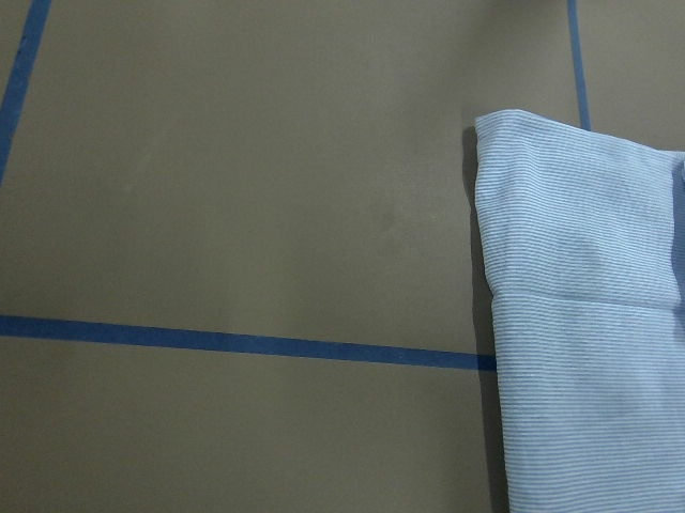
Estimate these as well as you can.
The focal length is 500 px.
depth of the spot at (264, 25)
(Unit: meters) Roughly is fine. ~0.33 m.
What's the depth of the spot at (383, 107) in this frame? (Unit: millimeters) ~339 mm.
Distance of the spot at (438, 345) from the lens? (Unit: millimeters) ~304 mm.
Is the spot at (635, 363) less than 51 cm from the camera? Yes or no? Yes.
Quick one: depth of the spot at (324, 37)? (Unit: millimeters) ~339 mm.
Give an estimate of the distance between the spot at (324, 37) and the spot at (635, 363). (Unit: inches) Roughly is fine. ~12 in.
